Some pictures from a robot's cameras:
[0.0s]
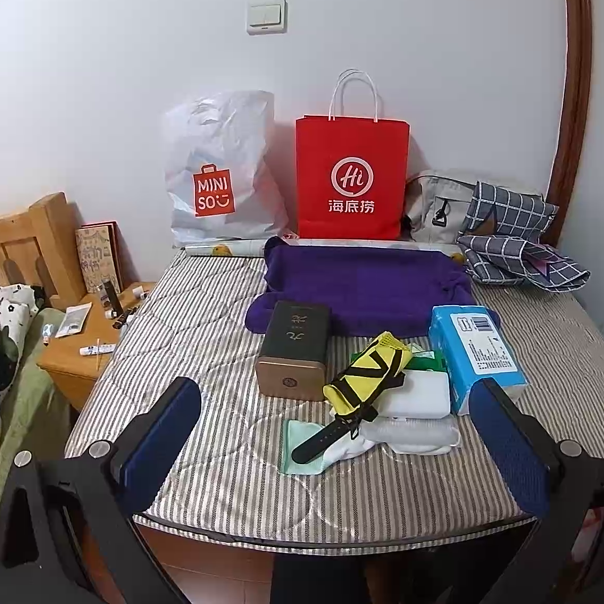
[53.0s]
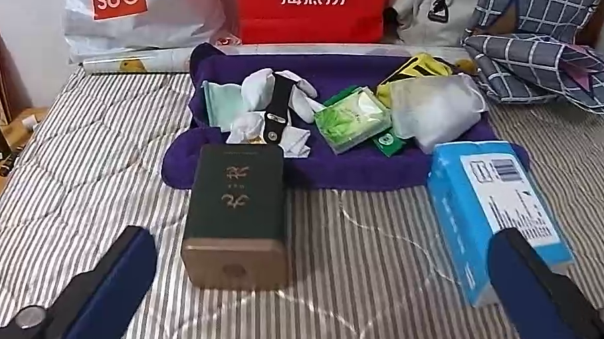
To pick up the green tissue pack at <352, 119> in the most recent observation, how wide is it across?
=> ~78 mm
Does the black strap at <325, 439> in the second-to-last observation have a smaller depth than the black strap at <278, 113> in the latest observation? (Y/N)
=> Y
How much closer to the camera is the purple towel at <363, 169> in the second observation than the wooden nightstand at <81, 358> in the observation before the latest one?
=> 184 mm
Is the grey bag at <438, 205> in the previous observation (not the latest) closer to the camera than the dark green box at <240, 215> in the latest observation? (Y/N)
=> N
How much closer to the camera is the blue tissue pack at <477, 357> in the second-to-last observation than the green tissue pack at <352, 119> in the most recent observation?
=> 94 mm
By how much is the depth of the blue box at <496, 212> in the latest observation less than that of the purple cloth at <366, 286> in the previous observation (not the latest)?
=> 256 mm
